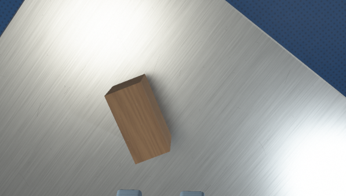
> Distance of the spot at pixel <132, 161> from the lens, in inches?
19.6 inches
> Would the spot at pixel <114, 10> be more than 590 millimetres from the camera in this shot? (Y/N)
N
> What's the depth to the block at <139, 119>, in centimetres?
42.8 centimetres
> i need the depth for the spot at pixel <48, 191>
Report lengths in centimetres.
51.2 centimetres
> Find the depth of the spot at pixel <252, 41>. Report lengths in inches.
17.8 inches
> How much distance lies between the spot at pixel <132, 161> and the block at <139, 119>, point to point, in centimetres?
9.4 centimetres
